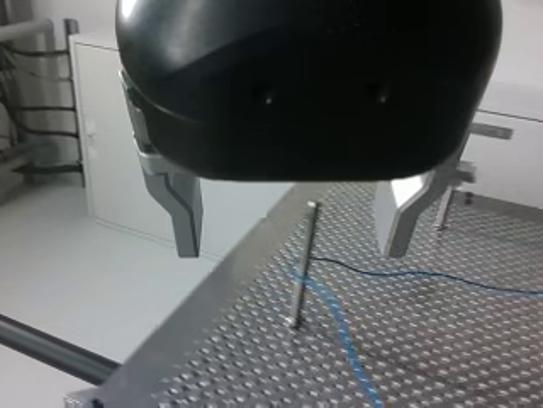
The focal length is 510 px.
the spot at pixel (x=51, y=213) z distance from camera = 205 centimeters.
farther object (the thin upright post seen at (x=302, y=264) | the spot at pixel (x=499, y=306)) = The spot at pixel (x=499, y=306).
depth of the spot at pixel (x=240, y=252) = 70 centimeters.
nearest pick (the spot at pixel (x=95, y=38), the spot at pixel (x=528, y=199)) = The spot at pixel (x=528, y=199).
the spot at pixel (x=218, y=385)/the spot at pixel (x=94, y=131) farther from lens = The spot at pixel (x=94, y=131).
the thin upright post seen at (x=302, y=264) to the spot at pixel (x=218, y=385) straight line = 15 centimeters.
